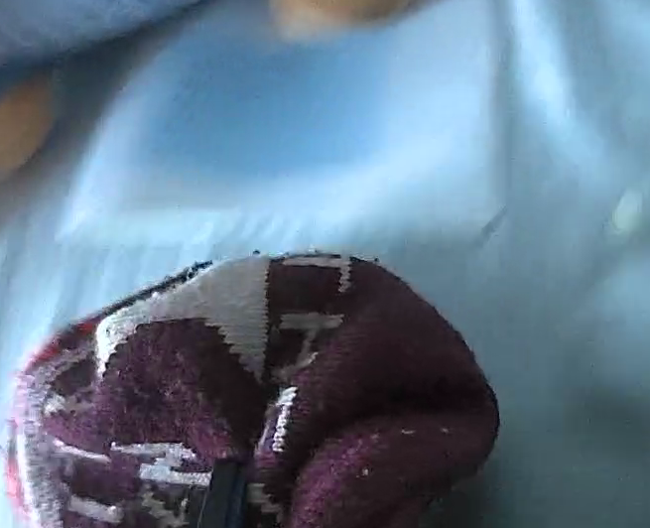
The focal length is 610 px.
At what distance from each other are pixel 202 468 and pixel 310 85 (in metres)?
0.18

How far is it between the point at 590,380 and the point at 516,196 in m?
0.07

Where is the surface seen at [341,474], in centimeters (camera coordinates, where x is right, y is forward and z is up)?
(0.3, 8.9, -3.2)

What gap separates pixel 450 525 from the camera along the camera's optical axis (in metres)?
0.15

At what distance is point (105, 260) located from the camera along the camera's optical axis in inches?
9.66

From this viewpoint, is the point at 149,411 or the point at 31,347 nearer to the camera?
the point at 149,411

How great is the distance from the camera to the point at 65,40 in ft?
0.85

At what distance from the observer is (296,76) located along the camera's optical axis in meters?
0.25

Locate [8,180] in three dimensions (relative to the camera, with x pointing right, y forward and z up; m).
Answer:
(-0.168, 0.294, 0.048)

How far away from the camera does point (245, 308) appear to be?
0.346 feet

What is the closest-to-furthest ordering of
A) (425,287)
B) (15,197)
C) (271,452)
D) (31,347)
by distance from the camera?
(271,452)
(425,287)
(31,347)
(15,197)

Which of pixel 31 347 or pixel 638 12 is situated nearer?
pixel 638 12

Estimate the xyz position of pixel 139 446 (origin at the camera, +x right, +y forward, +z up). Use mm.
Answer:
(-33, 100, -32)

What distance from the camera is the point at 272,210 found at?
0.22 meters

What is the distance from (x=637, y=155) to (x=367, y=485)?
157 millimetres

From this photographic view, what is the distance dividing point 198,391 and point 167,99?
197mm

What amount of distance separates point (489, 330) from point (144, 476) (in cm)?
11.2

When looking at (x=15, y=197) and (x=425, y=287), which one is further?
(x=15, y=197)

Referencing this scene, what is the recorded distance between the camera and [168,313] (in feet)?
0.34

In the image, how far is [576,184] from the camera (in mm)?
189

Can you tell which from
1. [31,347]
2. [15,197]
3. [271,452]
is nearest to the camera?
[271,452]

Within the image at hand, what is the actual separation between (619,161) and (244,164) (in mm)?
139

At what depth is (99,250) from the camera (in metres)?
0.25
